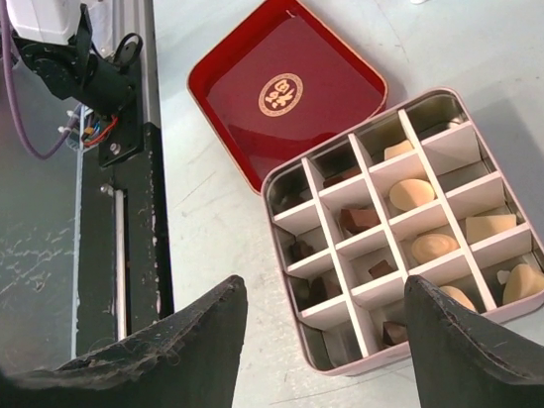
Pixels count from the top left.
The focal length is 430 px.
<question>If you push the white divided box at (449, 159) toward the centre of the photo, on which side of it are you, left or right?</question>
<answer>right</answer>
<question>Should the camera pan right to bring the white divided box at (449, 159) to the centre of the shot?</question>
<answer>yes</answer>
